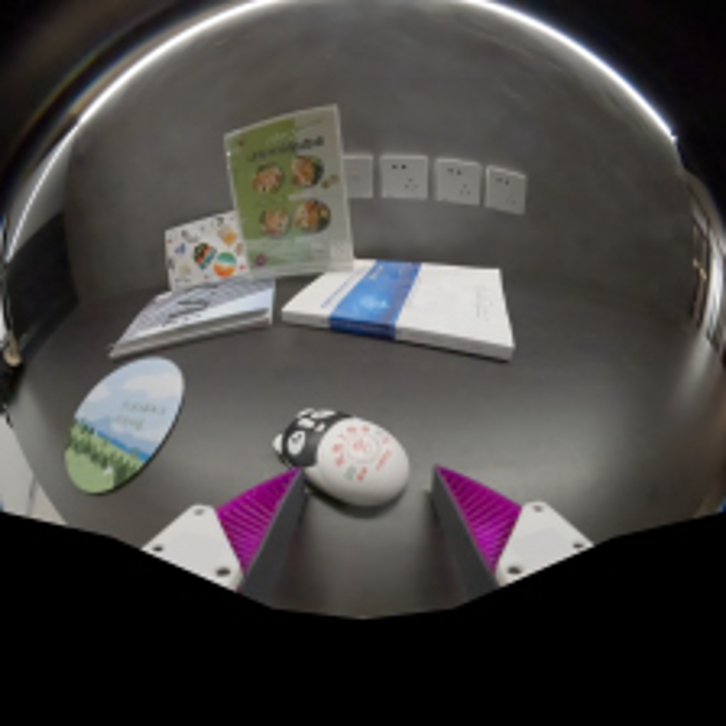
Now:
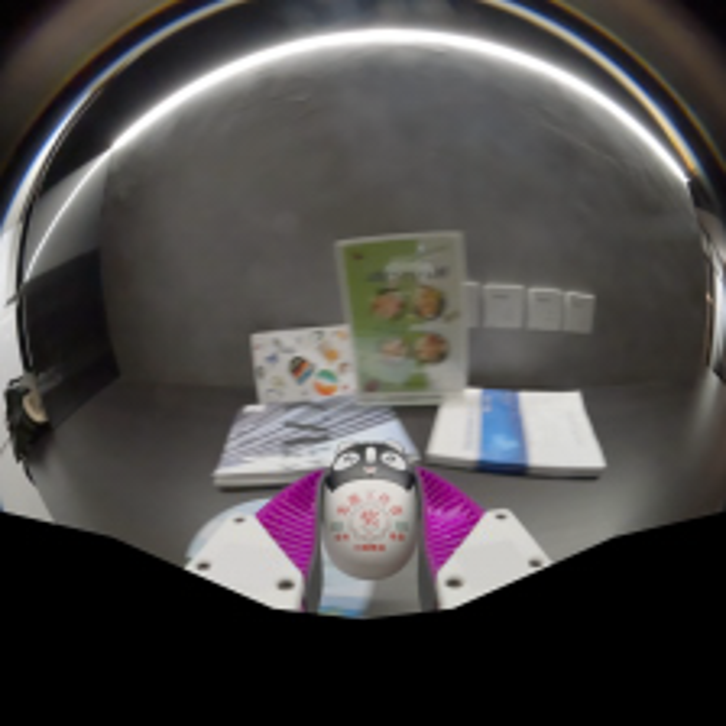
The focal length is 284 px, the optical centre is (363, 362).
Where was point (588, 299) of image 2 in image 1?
[516, 178]
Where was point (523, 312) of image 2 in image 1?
[429, 183]
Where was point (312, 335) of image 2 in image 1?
[213, 222]
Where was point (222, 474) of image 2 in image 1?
[115, 346]
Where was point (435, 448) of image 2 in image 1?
[291, 307]
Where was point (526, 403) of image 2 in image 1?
[424, 273]
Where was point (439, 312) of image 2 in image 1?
[316, 179]
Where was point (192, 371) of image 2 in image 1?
[130, 279]
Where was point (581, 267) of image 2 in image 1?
[506, 144]
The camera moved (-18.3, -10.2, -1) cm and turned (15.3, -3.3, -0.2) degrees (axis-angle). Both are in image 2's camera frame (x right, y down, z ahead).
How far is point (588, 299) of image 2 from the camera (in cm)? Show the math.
In image 1: (516, 178)
Lens distortion: too large to triangulate
Estimated depth ≈ 47.7 cm
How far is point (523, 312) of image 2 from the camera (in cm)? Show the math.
In image 1: (429, 183)
Lens distortion: too large to triangulate
Estimated depth ≈ 51.9 cm
